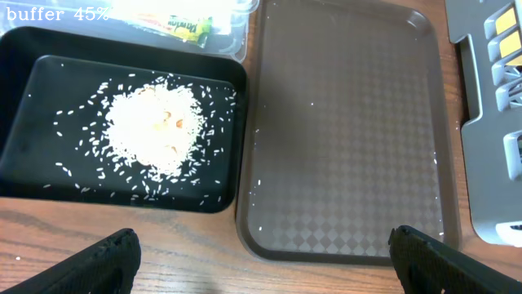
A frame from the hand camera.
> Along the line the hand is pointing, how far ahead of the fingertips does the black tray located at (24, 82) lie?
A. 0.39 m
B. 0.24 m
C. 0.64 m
B.
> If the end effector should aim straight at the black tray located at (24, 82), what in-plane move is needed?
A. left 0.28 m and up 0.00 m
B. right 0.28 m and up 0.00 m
A.
